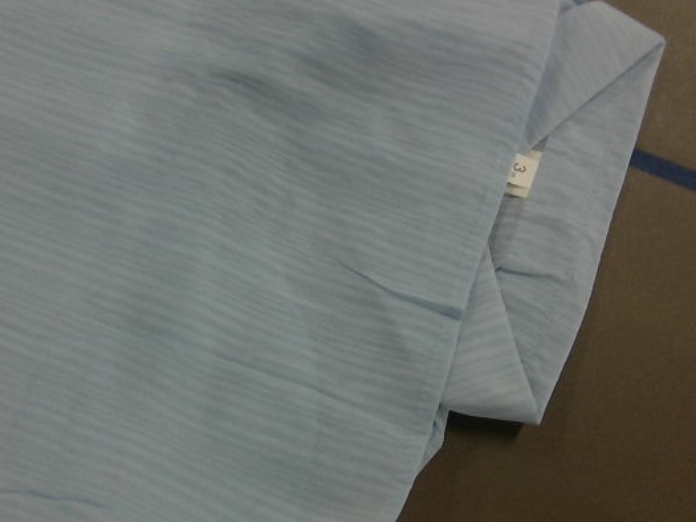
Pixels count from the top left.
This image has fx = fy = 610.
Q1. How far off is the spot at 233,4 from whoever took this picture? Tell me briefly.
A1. About 312mm.

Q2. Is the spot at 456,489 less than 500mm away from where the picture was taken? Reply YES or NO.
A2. YES

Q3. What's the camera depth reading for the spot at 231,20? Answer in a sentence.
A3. I'd say 310mm.

